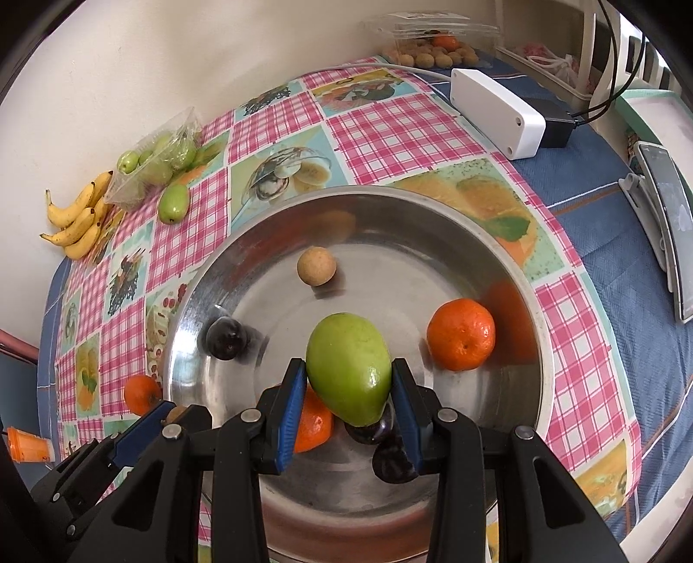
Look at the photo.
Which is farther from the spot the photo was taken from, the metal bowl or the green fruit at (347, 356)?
the metal bowl
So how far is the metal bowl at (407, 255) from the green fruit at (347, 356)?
8.6 centimetres
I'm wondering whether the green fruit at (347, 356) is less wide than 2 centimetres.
no
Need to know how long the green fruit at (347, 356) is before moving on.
5.2 centimetres
